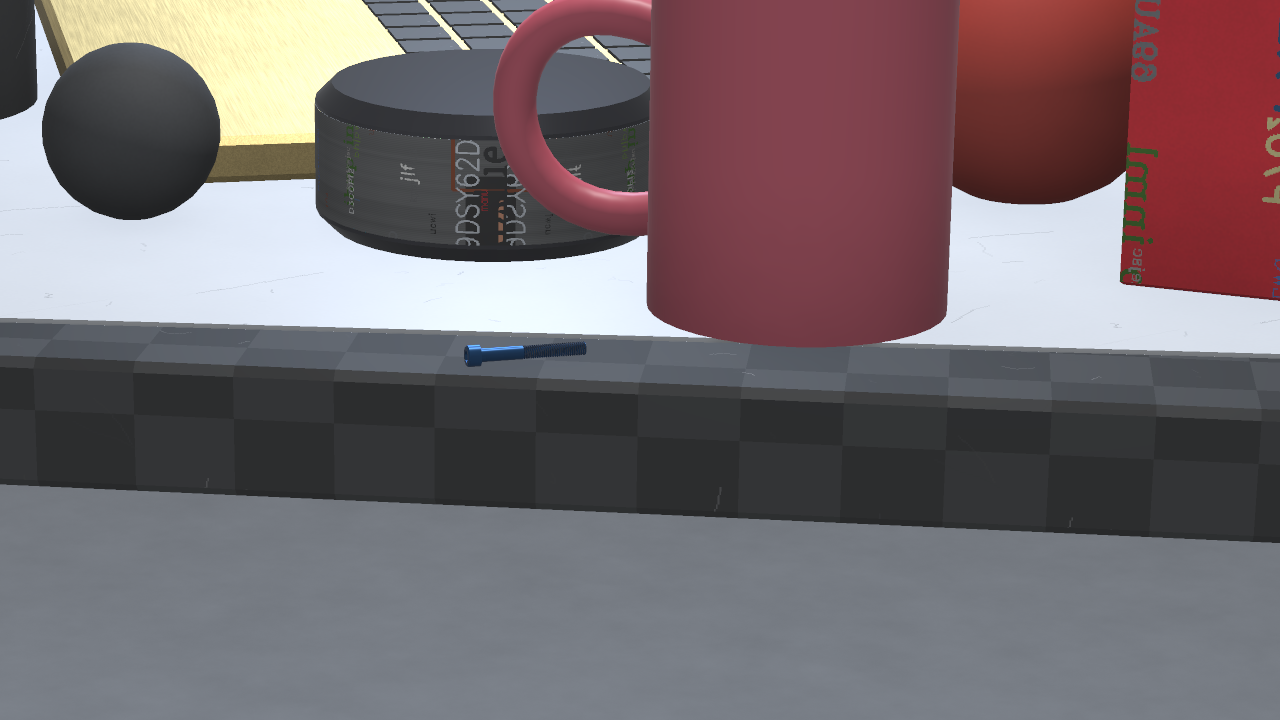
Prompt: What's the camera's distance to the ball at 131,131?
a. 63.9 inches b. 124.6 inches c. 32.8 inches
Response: c.

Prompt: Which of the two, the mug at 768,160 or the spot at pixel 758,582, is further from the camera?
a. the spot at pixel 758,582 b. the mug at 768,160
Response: a.

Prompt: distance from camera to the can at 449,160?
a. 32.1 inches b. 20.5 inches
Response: a.

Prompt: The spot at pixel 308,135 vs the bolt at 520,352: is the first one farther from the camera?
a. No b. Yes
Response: b.

